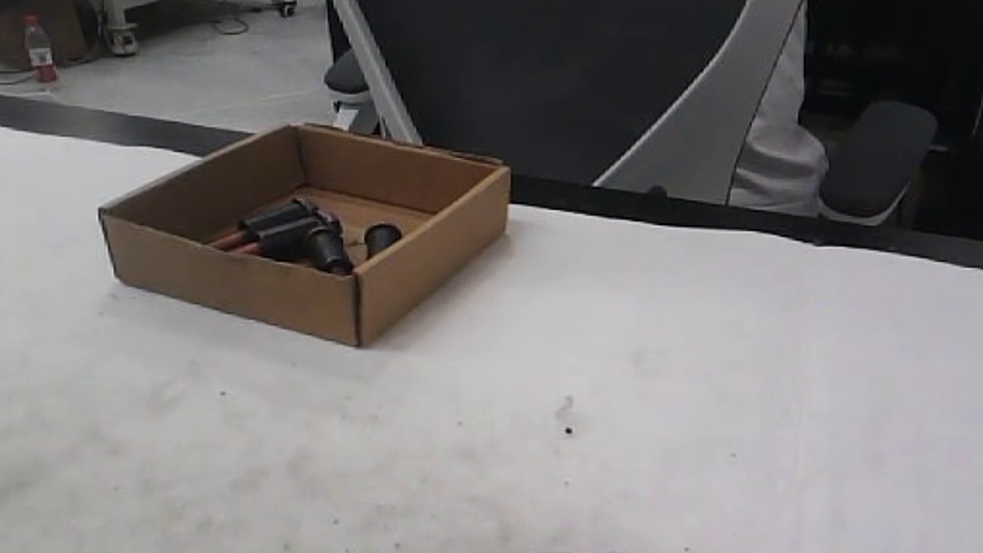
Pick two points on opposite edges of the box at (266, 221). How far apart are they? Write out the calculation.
Real size: about 17.4 cm
Opposite edges: (129, 194), (468, 261)
Size in pixels = sqrt((468 - 129)^2 + (261 - 194)^2) = 346 px
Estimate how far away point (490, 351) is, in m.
0.455
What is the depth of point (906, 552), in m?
0.353
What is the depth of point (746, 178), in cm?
87.1
